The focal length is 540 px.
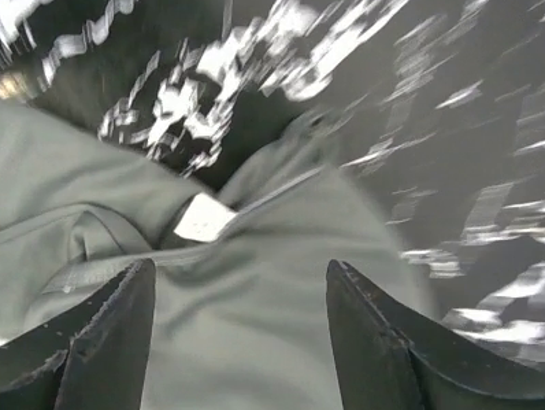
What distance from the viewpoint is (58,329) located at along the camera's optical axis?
0.09 meters

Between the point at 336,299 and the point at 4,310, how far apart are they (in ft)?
0.71

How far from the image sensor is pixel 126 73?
0.977 feet

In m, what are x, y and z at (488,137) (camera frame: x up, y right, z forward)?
(0.042, 0.136, 0.345)

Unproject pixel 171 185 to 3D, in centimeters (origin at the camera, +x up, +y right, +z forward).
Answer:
(1.1, -5.5, 29.3)

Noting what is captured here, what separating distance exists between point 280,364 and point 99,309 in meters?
0.24

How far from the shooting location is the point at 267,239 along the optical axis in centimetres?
31.6

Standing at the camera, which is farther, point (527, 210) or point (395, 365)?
point (527, 210)

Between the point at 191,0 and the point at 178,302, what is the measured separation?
0.552 feet

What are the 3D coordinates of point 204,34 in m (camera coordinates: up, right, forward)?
(0.097, -0.039, 0.305)

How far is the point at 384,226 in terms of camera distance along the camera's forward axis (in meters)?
0.34

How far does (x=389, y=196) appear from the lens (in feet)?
1.10

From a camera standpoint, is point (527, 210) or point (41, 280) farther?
point (527, 210)

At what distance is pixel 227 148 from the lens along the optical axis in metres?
0.31

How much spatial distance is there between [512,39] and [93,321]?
33.1 cm

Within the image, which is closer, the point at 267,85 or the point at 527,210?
the point at 267,85

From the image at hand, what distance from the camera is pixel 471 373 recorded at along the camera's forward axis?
7.4 cm

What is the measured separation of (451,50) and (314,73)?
3.50 inches

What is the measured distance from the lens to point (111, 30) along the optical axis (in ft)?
0.97

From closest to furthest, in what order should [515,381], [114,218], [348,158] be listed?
[515,381], [114,218], [348,158]

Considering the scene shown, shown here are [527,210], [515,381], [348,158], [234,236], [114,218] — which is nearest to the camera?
[515,381]

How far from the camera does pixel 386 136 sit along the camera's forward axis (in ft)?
1.09

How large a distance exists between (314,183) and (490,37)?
145 mm
